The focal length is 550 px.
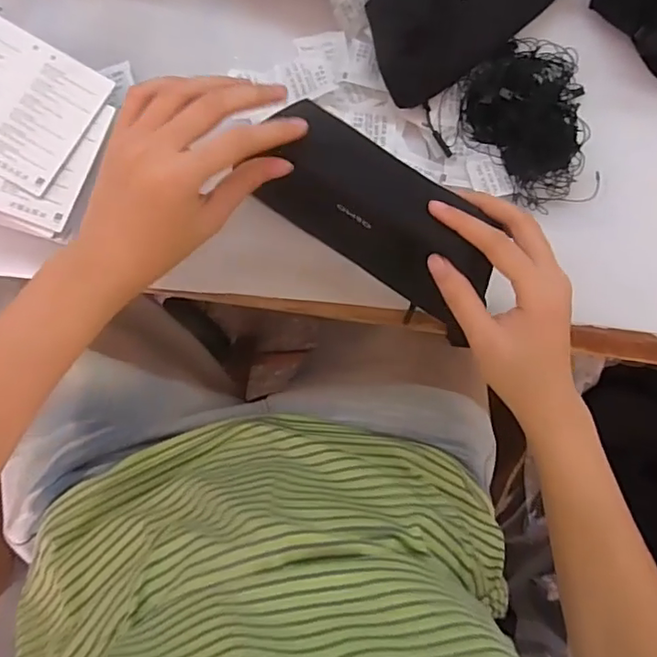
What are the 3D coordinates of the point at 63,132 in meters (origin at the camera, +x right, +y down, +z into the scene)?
(-0.172, -0.131, 0.371)

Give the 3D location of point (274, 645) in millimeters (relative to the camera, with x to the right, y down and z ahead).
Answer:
(-23, 150, 303)

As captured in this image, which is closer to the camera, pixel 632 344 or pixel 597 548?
pixel 597 548

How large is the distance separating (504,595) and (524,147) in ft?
1.167

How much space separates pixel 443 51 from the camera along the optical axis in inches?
15.27

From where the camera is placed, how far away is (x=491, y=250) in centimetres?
31.5

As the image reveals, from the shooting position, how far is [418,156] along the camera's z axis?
0.416m

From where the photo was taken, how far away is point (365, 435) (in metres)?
0.476

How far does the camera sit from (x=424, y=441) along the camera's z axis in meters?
0.499

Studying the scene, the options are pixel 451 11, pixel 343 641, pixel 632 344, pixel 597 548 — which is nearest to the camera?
pixel 343 641

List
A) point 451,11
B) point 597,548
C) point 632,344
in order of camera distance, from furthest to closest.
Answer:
point 632,344 → point 451,11 → point 597,548

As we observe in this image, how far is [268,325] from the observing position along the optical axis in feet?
4.068

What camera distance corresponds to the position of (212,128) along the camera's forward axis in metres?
0.300

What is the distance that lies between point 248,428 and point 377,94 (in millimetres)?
287

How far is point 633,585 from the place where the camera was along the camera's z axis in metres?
0.341

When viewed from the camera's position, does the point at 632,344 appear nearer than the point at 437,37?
No

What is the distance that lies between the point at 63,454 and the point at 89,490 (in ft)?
0.112

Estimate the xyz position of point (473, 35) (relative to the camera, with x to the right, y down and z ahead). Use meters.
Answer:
(0.112, -0.228, 0.391)

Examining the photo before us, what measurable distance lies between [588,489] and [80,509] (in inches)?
14.21

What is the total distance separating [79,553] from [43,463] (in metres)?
0.082

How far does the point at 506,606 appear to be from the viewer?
46.8 cm

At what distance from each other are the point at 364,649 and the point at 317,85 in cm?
35.3
